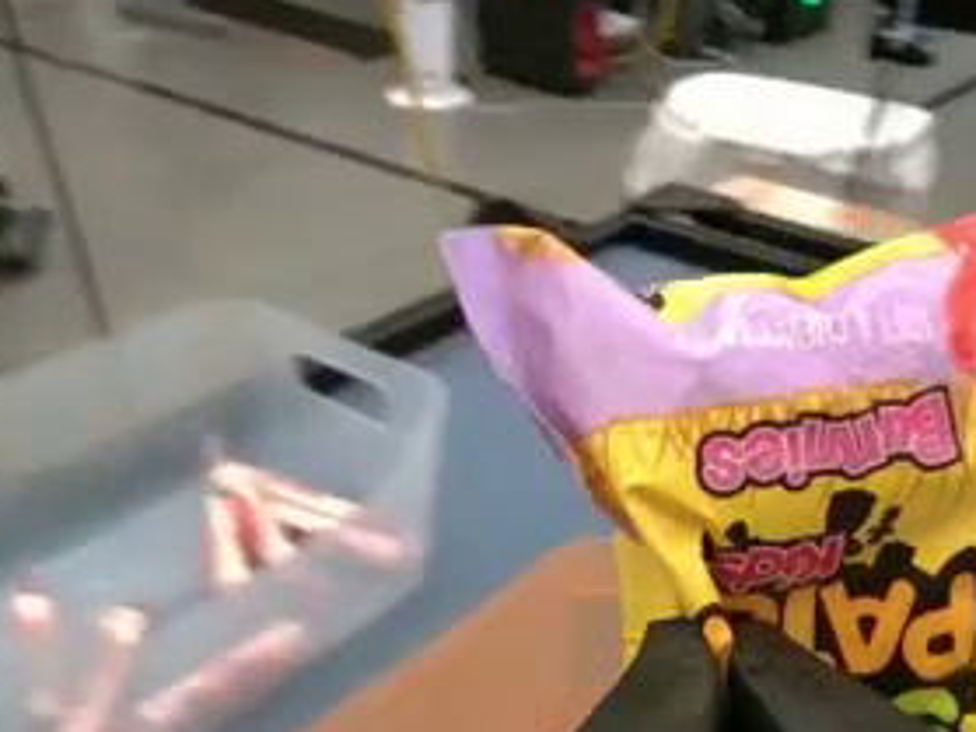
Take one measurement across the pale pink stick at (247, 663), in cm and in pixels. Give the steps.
Physical size: about 6.4 cm
Opposite edges: (143, 723), (304, 631)
Apparent size = sqrt((304 - 143)^2 + (723 - 631)^2) = 185 px
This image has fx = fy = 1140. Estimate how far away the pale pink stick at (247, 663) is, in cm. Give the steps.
Distance = focal length * physical size / apparent size = 1140 * 6.4 / 185 = 39.4 cm
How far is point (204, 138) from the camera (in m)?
3.65
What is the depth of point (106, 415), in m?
0.47
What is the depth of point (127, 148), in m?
3.55
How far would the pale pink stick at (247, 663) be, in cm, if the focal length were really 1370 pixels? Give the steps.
Distance = focal length * physical size / apparent size = 1370 * 6.4 / 185 = 47.4 cm
